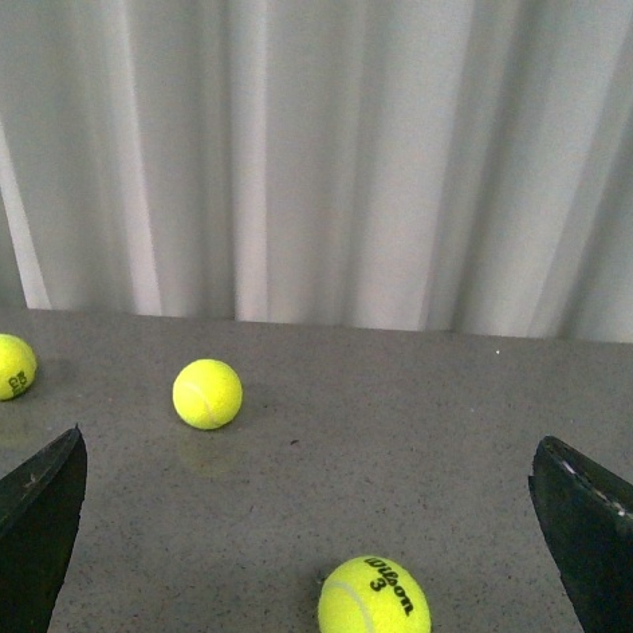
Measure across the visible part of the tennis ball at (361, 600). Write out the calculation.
Physical span ≈ 6.4 cm
Opposite edges: (319, 600), (425, 600)
Span in pixels = 425 - 319 = 106 px
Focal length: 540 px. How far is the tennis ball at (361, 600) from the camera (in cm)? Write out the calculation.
Distance = focal length × physical span / span in pixels = 540 × 6.4 / 106 = 32.6 cm
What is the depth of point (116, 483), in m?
0.47
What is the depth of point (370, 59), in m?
0.57
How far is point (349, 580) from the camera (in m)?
0.33
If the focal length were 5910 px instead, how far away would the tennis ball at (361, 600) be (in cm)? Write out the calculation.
Distance = focal length × physical span / span in pixels = 5910 × 6.4 / 106 = 356.8 cm
